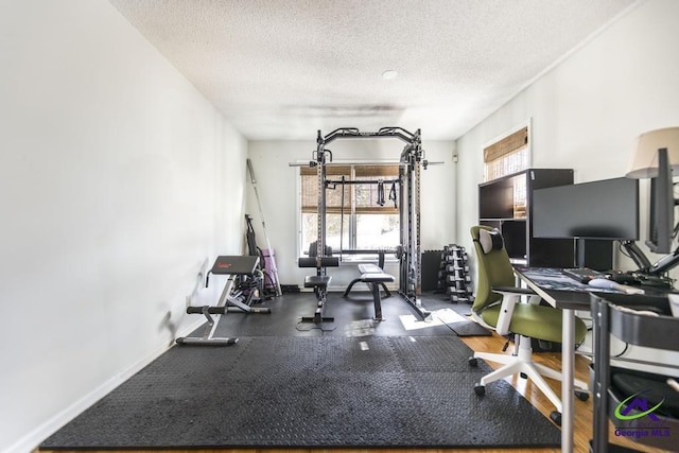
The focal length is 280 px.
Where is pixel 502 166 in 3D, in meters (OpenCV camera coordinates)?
(2.20, -0.82, 3.73)

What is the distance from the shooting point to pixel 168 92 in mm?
2580

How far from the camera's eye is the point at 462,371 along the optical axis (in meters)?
2.14

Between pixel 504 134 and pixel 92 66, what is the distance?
409 cm

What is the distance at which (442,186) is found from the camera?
4965 mm

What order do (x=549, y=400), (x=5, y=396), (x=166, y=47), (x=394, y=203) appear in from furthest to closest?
(x=394, y=203) → (x=166, y=47) → (x=549, y=400) → (x=5, y=396)

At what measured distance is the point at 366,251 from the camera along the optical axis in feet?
14.2

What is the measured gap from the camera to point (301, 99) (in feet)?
11.0

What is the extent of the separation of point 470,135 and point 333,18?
324 centimetres

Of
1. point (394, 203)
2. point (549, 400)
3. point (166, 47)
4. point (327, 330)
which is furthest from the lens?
point (394, 203)

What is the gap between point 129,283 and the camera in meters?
2.10

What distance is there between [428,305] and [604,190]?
101 inches

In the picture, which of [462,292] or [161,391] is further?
[462,292]

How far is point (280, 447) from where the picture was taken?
1433 mm

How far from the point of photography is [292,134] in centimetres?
459

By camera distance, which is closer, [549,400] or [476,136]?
[549,400]

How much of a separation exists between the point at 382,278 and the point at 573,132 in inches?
91.8

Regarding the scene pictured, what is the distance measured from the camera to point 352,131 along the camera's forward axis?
13.1ft

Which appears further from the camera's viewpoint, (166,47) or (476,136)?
(476,136)

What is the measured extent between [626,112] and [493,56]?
1.11 meters

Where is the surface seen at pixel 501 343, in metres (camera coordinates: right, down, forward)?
(1.57, 1.14, 2.69)

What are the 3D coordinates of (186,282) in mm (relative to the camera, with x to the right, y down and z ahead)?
(-1610, 591, 2900)

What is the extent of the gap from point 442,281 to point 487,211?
1.63 metres
